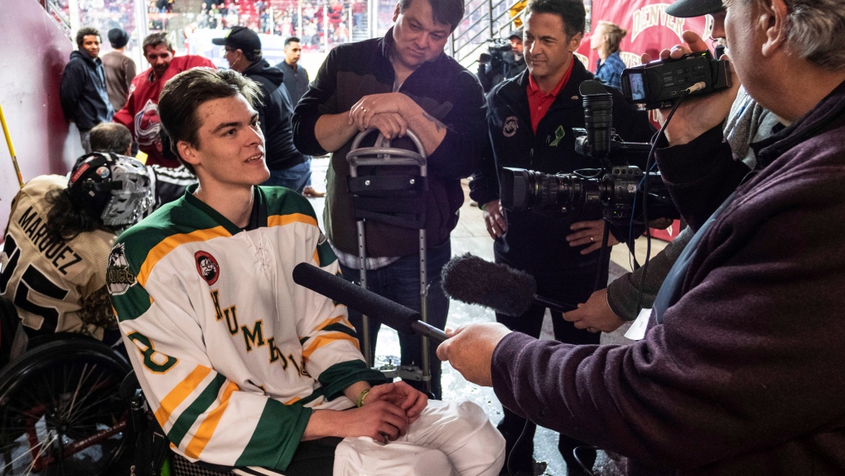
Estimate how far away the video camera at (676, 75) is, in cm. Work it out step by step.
Endpoints: (622, 93), (729, 66)
Physical size ~ 20.4 cm
Apparent size = sqrt((729 - 622)**2 + (93 - 66)**2) = 110 px
Focal length ~ 620 px
Distance from the camera = focal length * physical size / apparent size = 620 * 20.4 / 110 = 115.0 cm
